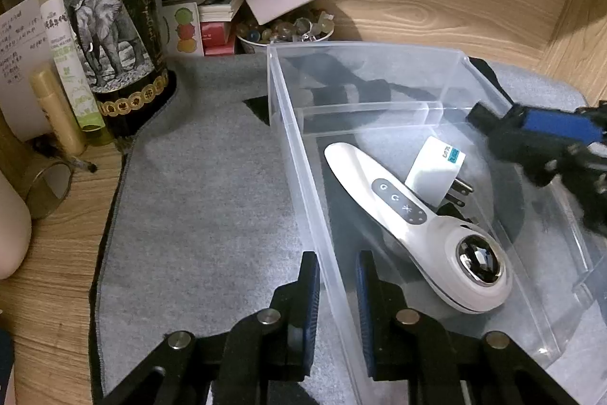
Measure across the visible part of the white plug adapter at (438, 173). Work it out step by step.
Physical size ≈ 2.9 cm
Edge pixels: (414, 160), (453, 181)
Apparent size = √((453 - 414)² + (181 - 160)²) = 44 px
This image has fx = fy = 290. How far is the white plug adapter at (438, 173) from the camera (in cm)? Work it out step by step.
Depth = focal length · physical size / apparent size = 290 · 2.9 / 44 = 19.1 cm
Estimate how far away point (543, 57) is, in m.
0.411
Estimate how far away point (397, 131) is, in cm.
25.3
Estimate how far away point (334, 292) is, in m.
0.094
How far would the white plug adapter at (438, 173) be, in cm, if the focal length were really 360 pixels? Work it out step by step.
Depth = focal length · physical size / apparent size = 360 · 2.9 / 44 = 23.7 cm
